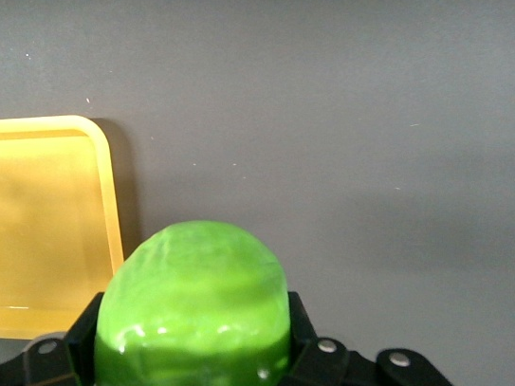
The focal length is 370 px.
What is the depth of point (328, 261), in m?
0.396
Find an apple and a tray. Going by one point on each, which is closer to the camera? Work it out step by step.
Apple: at (192, 314), depth ~ 12.5 cm
Tray: at (4, 219), depth ~ 43.9 cm
Depths: 12.5 < 43.9
Closer to the camera: apple
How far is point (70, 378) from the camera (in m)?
0.092
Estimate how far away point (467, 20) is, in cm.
32.5
